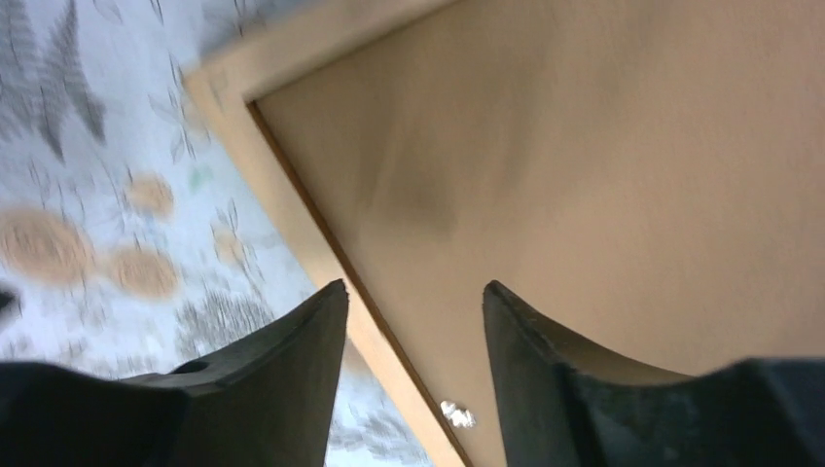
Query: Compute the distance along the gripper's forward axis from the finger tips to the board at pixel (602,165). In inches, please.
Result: The remaining forward travel before the fingers are even with the board at pixel (602,165) is 2.0 in.
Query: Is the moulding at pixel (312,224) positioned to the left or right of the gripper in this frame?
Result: In this image, the moulding at pixel (312,224) sits on the gripper's left.
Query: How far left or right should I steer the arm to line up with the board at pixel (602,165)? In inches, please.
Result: Centering the tool tip on the board at pixel (602,165) calls for a sideways translation of 3.0 in to the right.
